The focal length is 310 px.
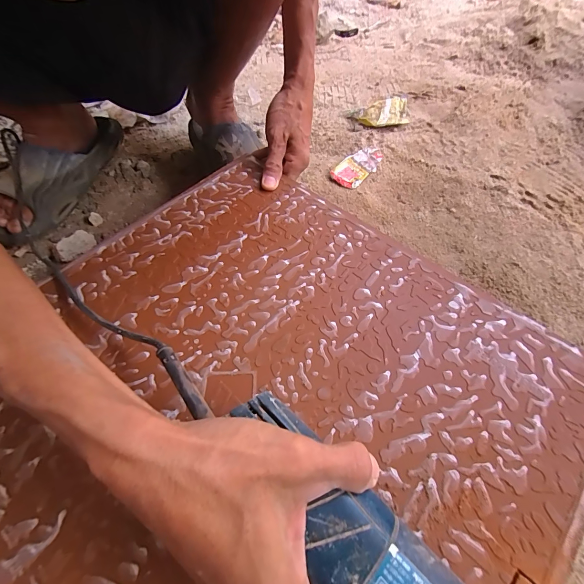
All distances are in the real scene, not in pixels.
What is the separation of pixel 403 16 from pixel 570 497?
5.129 feet

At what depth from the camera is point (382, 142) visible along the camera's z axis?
582 mm

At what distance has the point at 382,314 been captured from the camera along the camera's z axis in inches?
12.01

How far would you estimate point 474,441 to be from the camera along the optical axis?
242mm

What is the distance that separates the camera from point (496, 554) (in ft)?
0.673

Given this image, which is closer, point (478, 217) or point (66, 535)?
point (66, 535)

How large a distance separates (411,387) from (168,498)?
0.205m

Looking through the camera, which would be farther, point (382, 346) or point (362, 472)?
point (382, 346)

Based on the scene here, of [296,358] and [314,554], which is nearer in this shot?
[314,554]

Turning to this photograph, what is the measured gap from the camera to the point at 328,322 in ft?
0.988

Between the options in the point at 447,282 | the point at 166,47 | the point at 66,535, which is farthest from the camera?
the point at 166,47

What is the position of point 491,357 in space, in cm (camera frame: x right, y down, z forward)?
(18.2, 6.0, 27.9)

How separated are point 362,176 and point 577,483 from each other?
0.465 meters

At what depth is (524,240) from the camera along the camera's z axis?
0.438 metres

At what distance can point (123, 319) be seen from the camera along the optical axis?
0.307 meters

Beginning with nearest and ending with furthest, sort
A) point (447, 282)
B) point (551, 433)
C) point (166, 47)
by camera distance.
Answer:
point (551, 433), point (447, 282), point (166, 47)

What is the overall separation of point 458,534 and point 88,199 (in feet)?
2.235

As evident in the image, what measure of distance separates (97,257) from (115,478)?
28.4 cm

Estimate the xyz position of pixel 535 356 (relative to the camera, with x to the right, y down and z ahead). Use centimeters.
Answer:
(22.3, 5.9, 27.9)

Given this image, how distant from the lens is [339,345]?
0.288 metres

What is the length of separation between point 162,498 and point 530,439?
27.0 cm

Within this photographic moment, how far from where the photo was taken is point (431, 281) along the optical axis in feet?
1.065

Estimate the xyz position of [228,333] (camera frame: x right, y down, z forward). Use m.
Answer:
(-0.062, 0.041, 0.298)
